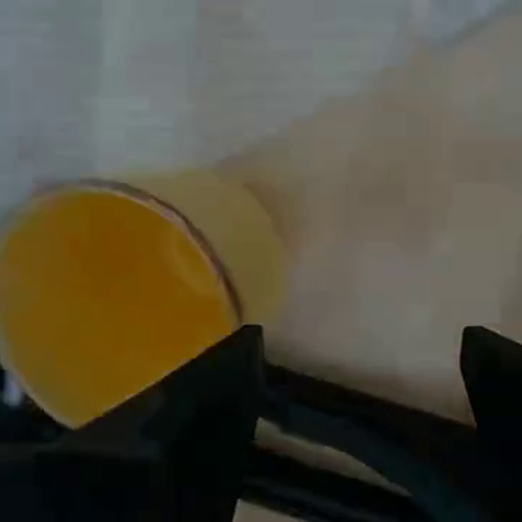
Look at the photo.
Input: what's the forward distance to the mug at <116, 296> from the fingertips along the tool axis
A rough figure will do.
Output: 81 millimeters.
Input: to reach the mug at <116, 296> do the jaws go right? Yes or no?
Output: No.
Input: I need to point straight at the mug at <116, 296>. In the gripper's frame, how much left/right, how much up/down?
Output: 93 millimeters to the left and 23 millimeters down.
